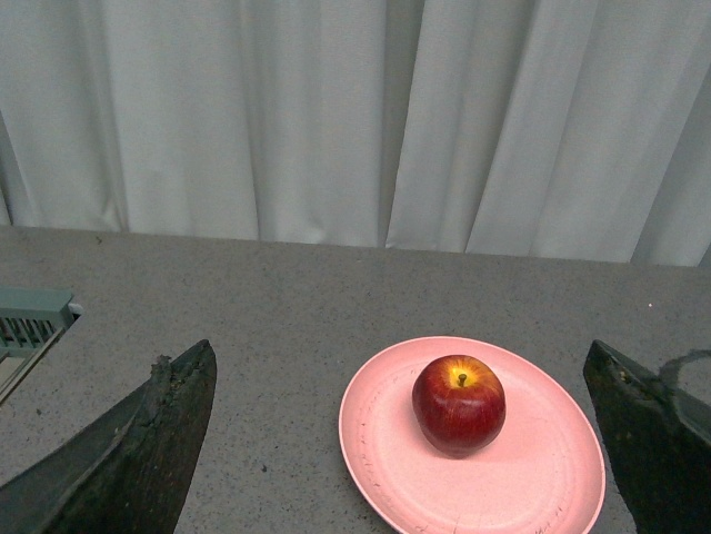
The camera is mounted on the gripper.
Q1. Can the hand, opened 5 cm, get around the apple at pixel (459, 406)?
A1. no

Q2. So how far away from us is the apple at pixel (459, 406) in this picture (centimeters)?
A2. about 35.2 cm

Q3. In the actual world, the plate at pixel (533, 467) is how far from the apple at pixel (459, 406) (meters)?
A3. about 0.100 m

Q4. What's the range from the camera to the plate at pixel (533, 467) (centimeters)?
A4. about 38.2 cm

